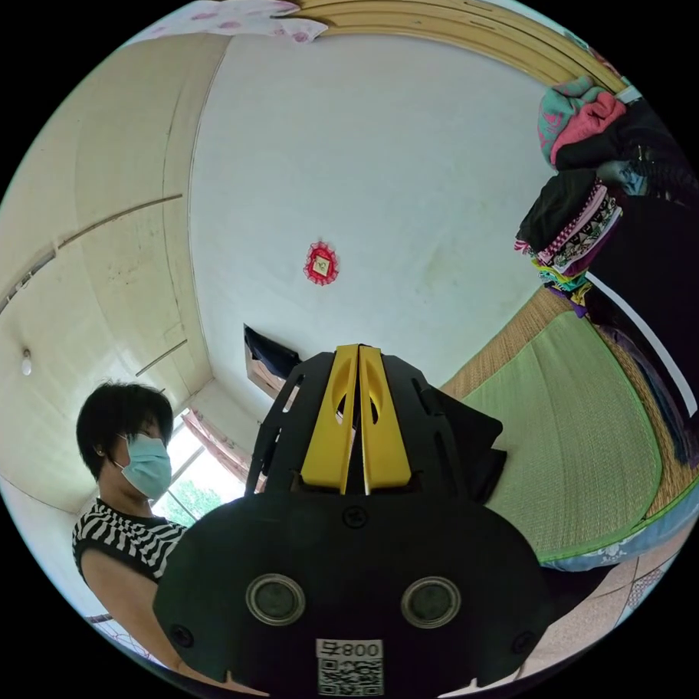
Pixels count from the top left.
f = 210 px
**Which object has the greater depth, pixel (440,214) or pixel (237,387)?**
pixel (237,387)

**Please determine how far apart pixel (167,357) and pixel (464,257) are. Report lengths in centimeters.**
466

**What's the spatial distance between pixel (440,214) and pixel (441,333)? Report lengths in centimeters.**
77

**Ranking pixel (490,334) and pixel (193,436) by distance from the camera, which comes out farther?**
pixel (193,436)

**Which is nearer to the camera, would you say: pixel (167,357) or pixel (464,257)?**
pixel (464,257)

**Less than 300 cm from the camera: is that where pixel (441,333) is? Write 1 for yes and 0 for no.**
1

